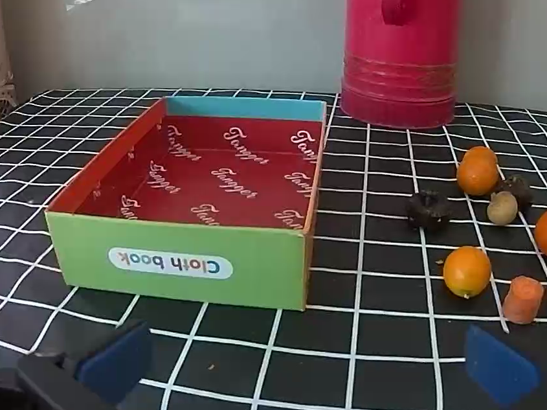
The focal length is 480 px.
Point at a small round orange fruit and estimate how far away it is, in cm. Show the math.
Pixel: (468, 269)
Endpoints: (467, 246), (467, 297)
Size in pixels = 297 − 246 = 51 px
Physical size ≈ 3.2 cm
Distance = focal length × physical size ÷ size in pixels = 480 × 3.2 ÷ 51 = 30.1 cm
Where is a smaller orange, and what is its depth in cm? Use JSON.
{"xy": [479, 166], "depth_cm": 40.2}
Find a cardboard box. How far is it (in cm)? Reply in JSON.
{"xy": [199, 205], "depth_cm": 38.8}
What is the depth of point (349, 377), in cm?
24.1
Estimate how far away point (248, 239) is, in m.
0.256
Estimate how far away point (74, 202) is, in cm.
29.8
